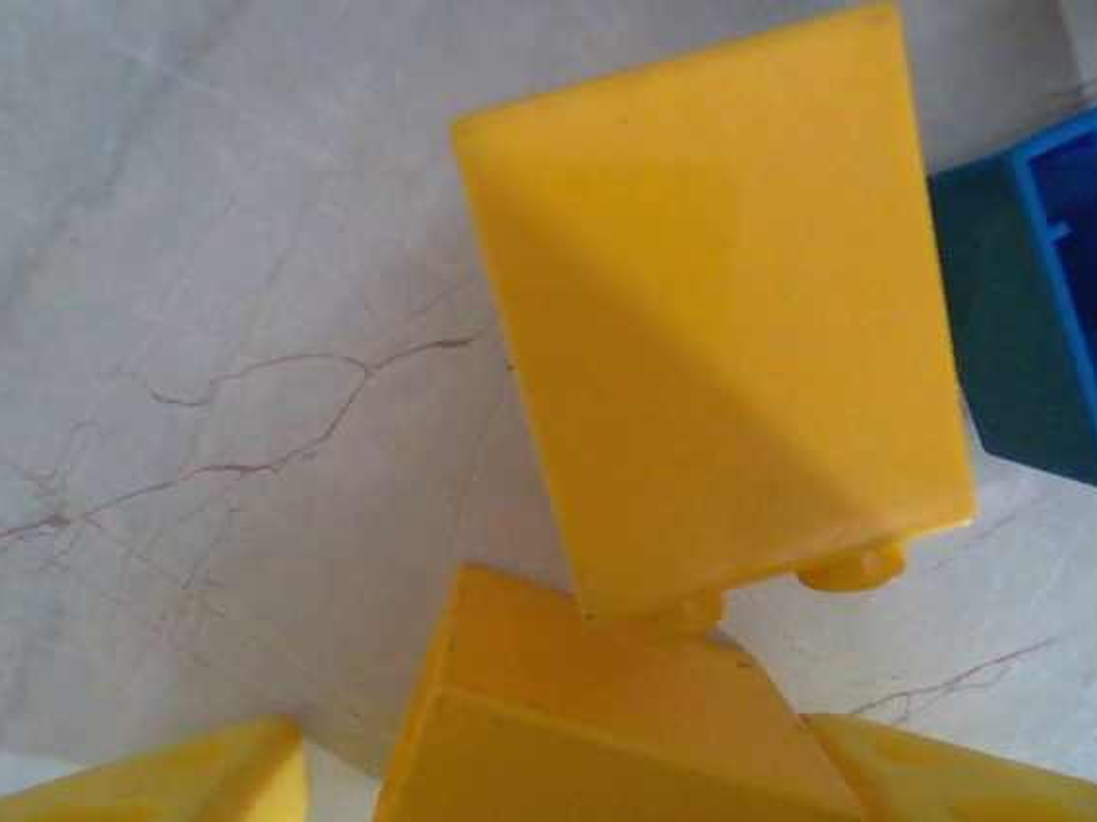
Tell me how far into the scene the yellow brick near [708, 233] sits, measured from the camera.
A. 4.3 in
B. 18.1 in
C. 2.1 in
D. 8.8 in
C
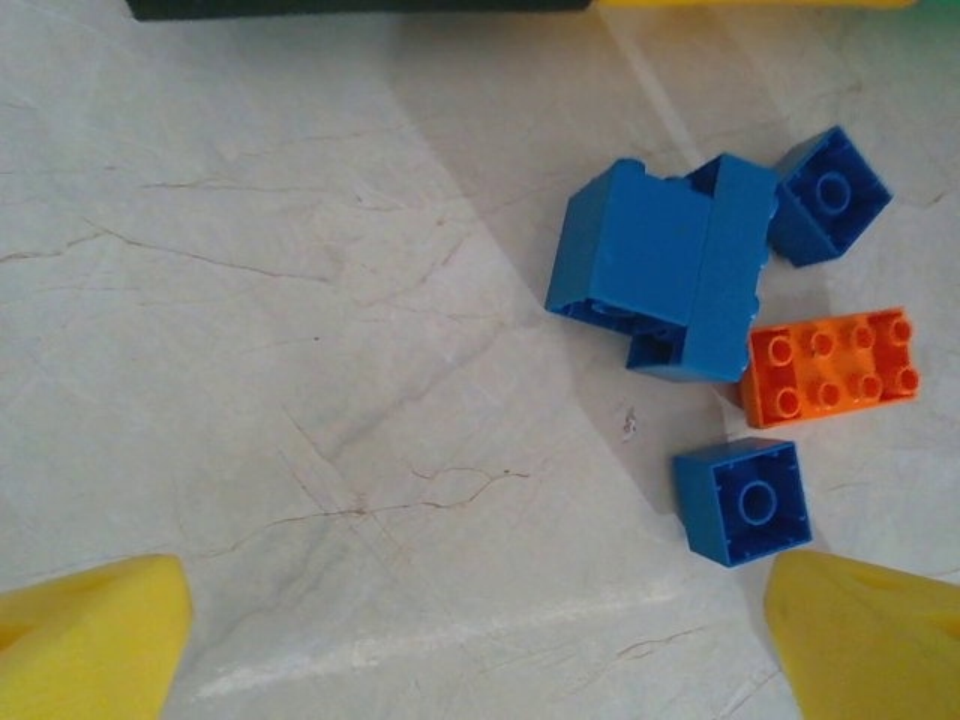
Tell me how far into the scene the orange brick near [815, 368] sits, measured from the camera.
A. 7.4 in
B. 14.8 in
A
